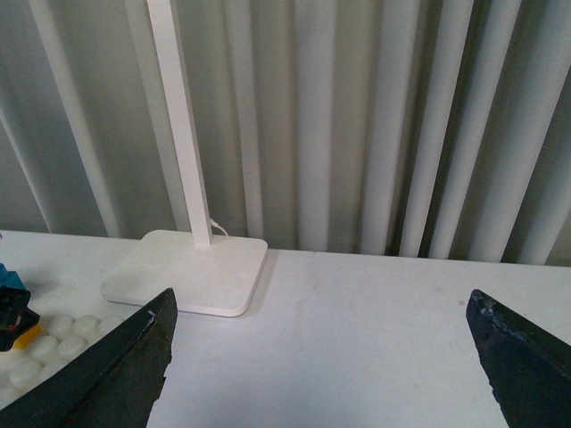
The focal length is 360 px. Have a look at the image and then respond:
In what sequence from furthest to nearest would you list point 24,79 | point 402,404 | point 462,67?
1. point 24,79
2. point 462,67
3. point 402,404

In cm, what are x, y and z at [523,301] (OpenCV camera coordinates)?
(32.6, 11.5, 48.4)

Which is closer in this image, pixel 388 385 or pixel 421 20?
pixel 388 385

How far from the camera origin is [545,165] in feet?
1.618

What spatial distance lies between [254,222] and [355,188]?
0.182 meters

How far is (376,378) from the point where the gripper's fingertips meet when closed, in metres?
0.332

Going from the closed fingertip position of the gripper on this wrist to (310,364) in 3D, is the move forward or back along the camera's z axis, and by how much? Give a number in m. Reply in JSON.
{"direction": "forward", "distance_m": 0.298}

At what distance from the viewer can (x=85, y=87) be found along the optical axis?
555 millimetres

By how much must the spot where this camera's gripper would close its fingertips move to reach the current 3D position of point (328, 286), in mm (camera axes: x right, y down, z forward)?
(54, 77, 415)

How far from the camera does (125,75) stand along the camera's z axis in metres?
0.546

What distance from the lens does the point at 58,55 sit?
0.512 metres

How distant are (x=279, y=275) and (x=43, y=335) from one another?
12.40 inches

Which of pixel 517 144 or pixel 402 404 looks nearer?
pixel 402 404

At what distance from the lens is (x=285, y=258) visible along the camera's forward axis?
0.581m

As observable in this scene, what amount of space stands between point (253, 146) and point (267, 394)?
1.151 feet

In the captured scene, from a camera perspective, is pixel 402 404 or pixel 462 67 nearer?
pixel 402 404

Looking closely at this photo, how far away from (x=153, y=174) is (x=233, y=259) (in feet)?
0.735

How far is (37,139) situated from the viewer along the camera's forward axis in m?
0.618

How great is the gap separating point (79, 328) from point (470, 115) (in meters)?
0.547

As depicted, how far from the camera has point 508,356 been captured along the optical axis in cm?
8.3

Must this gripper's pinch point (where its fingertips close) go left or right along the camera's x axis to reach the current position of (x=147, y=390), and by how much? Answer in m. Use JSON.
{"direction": "left", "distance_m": 0.040}

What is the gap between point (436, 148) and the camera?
482mm

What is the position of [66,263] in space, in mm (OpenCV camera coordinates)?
(-354, 73, 569)

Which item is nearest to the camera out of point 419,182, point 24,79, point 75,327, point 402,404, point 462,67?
point 402,404

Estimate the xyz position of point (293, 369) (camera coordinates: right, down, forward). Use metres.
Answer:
(0.009, 0.168, 0.393)

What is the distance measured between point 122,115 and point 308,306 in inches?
16.84

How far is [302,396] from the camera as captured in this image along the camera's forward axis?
365mm
